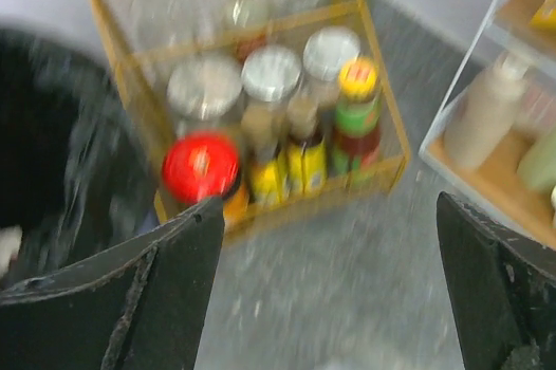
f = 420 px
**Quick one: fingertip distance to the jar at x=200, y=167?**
239 millimeters

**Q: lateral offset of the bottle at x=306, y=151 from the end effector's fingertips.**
26 millimeters to the left

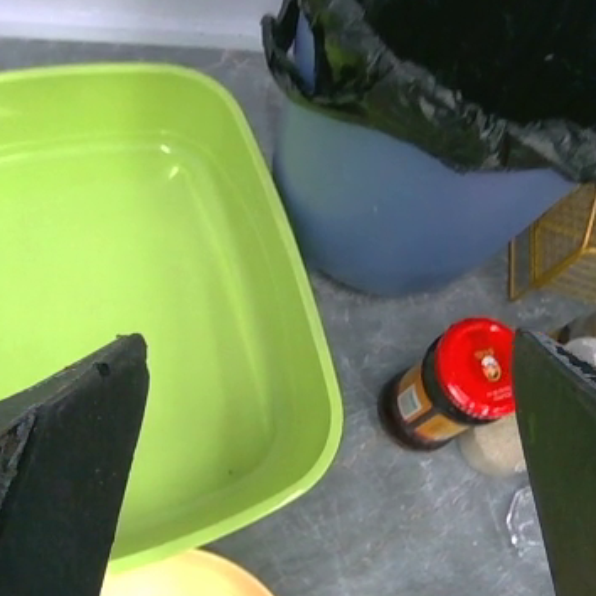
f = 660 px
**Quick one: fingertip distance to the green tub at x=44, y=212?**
449 millimeters

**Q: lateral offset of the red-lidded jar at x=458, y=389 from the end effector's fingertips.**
78 millimeters to the right

